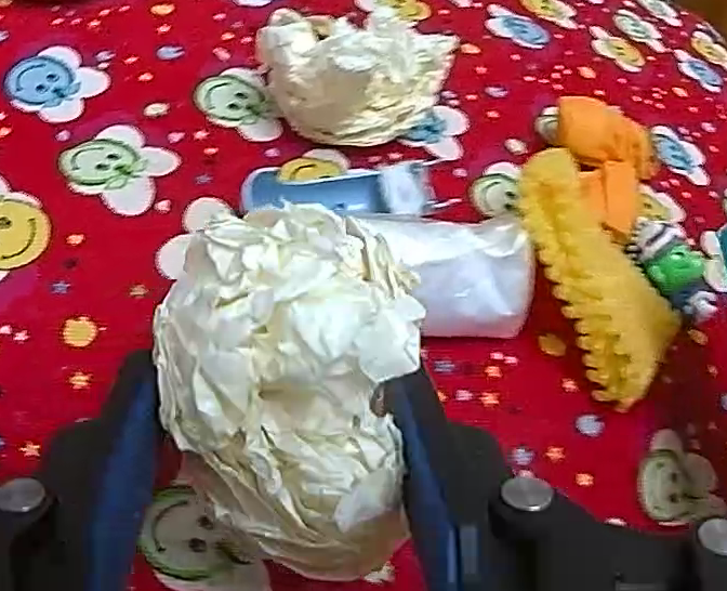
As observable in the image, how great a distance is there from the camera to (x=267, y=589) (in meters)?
0.15

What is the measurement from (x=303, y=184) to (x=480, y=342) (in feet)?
0.25

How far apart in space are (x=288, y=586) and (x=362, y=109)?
0.16 metres

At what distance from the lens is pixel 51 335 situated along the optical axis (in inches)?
6.68

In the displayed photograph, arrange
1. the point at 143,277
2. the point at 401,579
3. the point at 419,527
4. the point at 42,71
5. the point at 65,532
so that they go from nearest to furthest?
the point at 65,532 < the point at 419,527 < the point at 401,579 < the point at 143,277 < the point at 42,71

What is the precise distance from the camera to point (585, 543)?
7.3cm

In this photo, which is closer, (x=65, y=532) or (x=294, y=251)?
(x=65, y=532)

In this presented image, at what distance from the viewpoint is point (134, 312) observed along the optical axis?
182mm

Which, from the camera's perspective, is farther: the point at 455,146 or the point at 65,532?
the point at 455,146

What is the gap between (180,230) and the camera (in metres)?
0.20

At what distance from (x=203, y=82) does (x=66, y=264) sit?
0.10m

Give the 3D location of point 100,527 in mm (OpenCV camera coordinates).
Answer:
(-31, 30, 75)

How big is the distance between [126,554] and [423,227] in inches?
5.14

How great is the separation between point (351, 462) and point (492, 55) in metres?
0.26

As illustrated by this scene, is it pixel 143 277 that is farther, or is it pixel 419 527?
pixel 143 277

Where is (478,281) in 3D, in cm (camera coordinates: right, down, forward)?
(3.3, -0.3, 19.2)

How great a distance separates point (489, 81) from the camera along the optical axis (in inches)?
11.60

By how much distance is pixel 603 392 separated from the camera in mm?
206

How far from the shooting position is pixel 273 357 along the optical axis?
9.9cm

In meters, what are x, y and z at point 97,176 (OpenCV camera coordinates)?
(-0.085, -0.037, 0.200)

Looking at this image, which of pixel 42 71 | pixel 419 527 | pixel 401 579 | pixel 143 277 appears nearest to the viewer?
pixel 419 527

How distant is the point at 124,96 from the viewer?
0.743 ft

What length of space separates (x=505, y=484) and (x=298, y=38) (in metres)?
0.17
